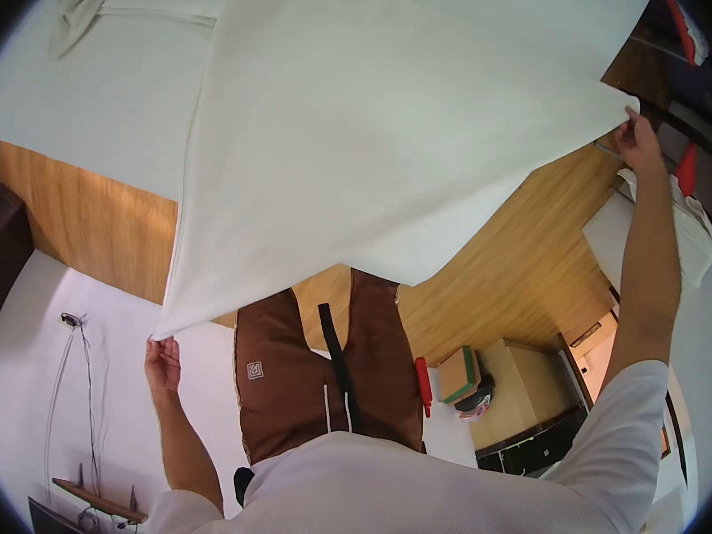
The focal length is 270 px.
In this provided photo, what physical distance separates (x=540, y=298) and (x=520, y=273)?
0.48 m

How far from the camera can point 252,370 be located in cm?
43.8

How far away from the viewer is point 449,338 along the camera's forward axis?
1.77m

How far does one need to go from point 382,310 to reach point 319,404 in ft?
0.96

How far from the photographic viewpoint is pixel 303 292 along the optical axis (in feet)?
3.96

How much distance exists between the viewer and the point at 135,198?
0.77 metres

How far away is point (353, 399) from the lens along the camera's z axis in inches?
16.88

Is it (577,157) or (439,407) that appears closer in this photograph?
(577,157)

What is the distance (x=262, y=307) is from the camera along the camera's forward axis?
51.2 cm

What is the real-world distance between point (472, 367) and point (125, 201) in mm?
2191

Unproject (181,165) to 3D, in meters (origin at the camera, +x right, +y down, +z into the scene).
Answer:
(-0.225, -0.131, 0.281)

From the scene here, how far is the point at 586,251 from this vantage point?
4.706 feet

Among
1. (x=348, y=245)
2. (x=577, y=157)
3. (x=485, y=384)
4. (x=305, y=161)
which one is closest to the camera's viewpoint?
(x=305, y=161)

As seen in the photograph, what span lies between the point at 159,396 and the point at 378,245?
50.8 cm

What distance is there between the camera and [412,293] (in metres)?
1.38

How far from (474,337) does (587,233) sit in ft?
3.64

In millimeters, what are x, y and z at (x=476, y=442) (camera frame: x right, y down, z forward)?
(926, 1349, 1629)

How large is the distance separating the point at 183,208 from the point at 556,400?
2.63 meters

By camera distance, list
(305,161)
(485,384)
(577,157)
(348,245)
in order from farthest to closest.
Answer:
1. (485,384)
2. (577,157)
3. (348,245)
4. (305,161)

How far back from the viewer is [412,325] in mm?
1572

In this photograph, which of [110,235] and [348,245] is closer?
[348,245]

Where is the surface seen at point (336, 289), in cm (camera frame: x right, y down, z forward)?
(-9.0, 10.6, 128.6)

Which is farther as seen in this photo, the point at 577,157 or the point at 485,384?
the point at 485,384
